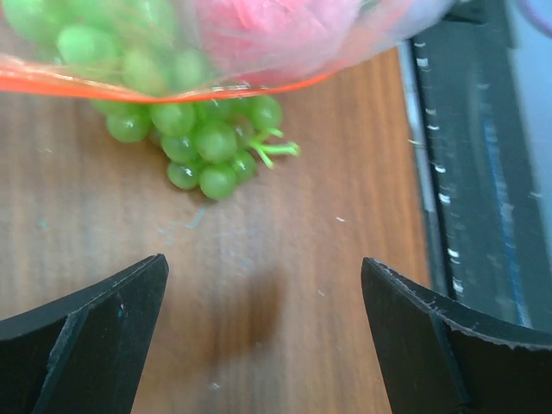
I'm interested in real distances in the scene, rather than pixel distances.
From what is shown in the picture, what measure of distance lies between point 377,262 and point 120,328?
9.4 centimetres

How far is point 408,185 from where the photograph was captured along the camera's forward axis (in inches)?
9.84

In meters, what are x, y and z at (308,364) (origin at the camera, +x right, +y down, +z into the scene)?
(0.016, 0.090, 0.196)

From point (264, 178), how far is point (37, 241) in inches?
4.72

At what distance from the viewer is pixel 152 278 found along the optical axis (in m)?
0.131

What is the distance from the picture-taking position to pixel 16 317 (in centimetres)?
8.2

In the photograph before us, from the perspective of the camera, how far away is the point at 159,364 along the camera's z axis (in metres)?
0.166

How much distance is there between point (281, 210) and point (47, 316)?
0.140 metres

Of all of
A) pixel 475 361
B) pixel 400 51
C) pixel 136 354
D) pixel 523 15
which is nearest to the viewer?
pixel 475 361

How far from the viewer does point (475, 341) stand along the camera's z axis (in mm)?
64

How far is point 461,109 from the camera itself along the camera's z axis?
282 mm

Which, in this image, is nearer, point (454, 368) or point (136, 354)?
point (454, 368)

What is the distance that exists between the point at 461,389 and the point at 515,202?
27.6cm

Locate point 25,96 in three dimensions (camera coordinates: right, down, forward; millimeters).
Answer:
(-126, -56, 164)

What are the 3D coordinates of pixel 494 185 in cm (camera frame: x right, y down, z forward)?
(17.9, -2.0, 28.0)

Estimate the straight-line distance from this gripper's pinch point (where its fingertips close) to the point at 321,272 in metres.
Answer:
0.071

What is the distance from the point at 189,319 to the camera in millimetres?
175

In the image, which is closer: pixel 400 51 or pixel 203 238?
pixel 203 238

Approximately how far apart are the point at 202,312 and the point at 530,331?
146 millimetres

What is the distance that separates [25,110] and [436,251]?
0.270 m

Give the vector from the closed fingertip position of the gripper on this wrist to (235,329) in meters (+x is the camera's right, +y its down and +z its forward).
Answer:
(-0.017, 0.041, 0.035)

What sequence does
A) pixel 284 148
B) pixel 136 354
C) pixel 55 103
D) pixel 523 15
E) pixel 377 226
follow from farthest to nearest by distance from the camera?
pixel 523 15, pixel 377 226, pixel 284 148, pixel 55 103, pixel 136 354

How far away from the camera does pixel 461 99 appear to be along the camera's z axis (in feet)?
0.933

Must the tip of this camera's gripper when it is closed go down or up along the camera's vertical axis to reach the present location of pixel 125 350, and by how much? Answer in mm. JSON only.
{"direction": "down", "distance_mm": 21}

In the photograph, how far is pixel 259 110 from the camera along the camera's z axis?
0.599ft

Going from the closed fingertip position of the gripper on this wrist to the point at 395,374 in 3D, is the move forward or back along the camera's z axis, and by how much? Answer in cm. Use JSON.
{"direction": "back", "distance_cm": 4.2}

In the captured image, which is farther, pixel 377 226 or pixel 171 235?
pixel 377 226
